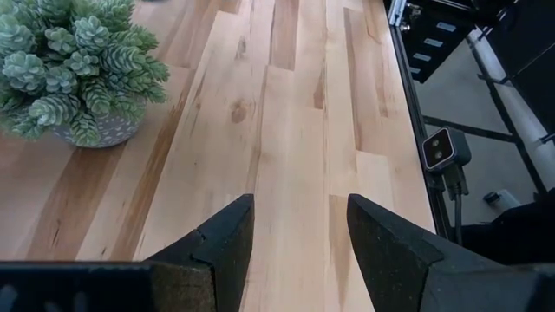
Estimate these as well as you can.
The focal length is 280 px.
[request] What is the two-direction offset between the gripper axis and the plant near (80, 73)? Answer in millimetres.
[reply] Aligning the claw with the plant near (80, 73) in the gripper frame takes 152 millimetres to the left and 45 millimetres up.
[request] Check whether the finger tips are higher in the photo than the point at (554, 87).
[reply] No.
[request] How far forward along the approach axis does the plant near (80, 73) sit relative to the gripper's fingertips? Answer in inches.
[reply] The forward distance from the fingertips along the approach axis to the plant near (80, 73) is 4.3 inches.
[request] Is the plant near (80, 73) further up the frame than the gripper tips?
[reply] Yes.
